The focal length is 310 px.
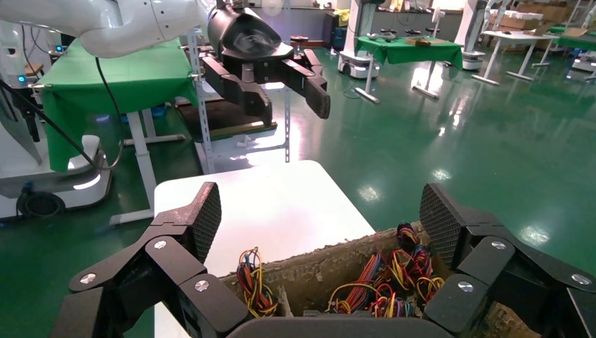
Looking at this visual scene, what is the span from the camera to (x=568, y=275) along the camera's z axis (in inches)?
3.35

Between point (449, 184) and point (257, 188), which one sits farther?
point (449, 184)

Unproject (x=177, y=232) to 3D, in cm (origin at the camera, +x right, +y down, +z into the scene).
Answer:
(-4.3, 2.1, 10.7)

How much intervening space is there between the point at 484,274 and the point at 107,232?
194.7cm

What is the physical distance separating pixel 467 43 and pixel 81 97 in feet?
19.295

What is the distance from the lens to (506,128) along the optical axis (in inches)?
124.19

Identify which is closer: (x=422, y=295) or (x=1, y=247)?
(x=422, y=295)

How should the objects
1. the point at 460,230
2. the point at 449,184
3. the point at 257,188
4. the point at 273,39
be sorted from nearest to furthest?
the point at 460,230 < the point at 273,39 < the point at 257,188 < the point at 449,184

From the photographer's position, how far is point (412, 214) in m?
1.990

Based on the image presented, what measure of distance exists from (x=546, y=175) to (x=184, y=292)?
10.107 ft

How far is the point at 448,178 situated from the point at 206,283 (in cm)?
256.9

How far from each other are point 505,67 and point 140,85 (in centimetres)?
591.9

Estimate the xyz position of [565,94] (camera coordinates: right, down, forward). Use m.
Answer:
(3.605, -1.055, 4.128)

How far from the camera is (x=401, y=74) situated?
4.730m

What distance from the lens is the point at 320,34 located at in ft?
18.925

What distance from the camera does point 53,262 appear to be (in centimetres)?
148.3

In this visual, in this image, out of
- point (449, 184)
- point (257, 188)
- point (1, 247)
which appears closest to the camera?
point (257, 188)

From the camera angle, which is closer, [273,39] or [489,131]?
[273,39]

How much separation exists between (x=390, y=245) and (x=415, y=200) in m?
1.756

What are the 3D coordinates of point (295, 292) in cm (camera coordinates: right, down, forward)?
(-0.7, 16.8, 43.0)

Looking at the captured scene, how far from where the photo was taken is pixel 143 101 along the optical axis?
1.478 metres

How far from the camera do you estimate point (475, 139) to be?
292.8cm

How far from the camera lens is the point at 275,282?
41.2 centimetres
